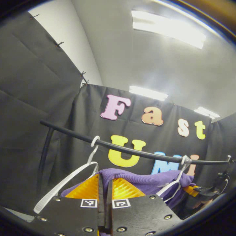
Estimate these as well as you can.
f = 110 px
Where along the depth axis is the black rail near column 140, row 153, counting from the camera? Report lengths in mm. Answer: 291
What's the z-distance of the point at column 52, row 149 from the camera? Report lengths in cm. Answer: 76.6
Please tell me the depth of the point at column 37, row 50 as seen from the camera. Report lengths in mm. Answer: 478
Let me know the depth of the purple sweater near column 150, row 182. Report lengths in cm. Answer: 13.8
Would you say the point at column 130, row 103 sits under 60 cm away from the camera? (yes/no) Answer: no
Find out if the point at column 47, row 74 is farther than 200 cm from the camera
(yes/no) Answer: no
